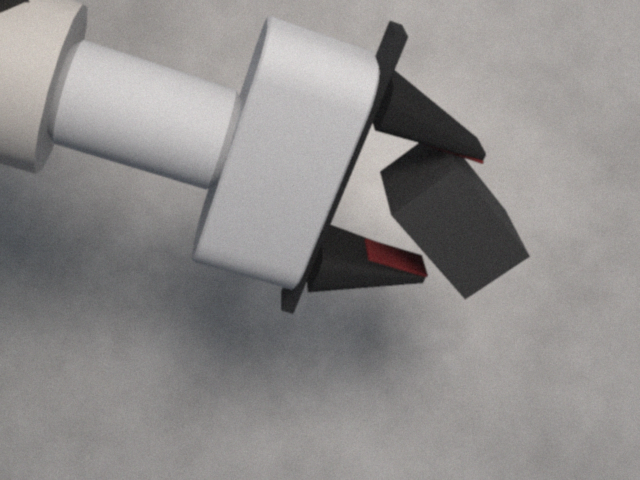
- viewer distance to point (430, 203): 13.0 inches.
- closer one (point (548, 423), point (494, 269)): Point (494, 269).
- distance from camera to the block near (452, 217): 13.1 inches.
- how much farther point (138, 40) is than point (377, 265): 10.4 inches.
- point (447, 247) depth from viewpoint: 13.4 inches.
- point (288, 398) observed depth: 23.8 inches.
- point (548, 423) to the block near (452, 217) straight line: 12.7 inches.
